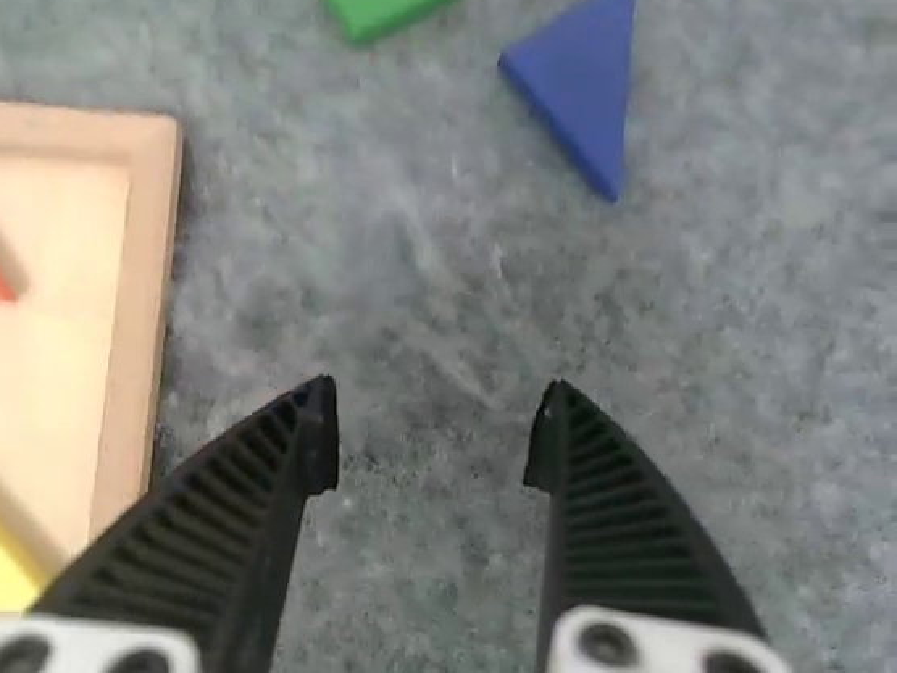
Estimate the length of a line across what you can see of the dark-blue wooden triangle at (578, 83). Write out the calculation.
Actual span ≈ 3.2 cm
Edge pixels: (509, 79), (630, 86)
Span in pixels = √((630 − 509)² + (86 − 79)²) = 121 px
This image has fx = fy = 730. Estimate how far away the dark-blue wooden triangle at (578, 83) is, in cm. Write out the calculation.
Distance from the camera = focal length × actual span ÷ span in pixels = 730 × 3.2 ÷ 121 = 19.3 cm
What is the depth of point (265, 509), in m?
0.096
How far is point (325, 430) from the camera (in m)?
0.118
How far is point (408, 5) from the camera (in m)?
0.188
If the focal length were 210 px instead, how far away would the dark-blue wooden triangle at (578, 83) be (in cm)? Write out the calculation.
Distance from the camera = focal length × actual span ÷ span in pixels = 210 × 3.2 ÷ 121 = 5.6 cm
